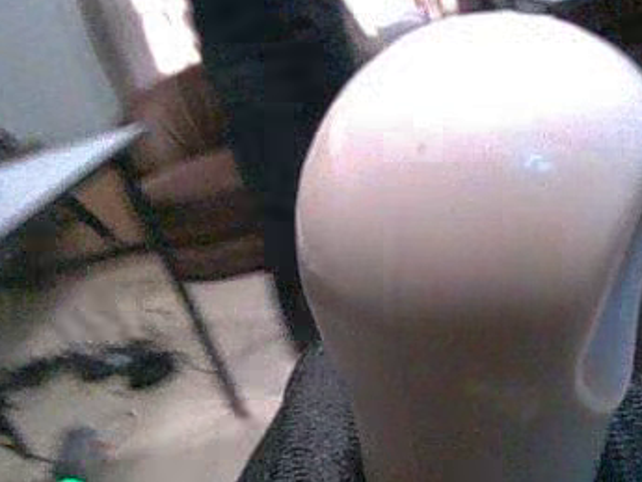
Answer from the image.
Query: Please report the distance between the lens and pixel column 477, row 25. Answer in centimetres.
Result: Its depth is about 6.6cm.
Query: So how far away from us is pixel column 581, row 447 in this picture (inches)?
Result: I'd say 2.1in.
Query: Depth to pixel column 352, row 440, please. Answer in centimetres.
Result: Close to 6.4cm.
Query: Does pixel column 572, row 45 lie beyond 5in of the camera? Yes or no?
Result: No
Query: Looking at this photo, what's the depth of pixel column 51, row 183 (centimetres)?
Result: Around 118.6cm.
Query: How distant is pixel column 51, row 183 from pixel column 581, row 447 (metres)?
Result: Close to 1.213m.
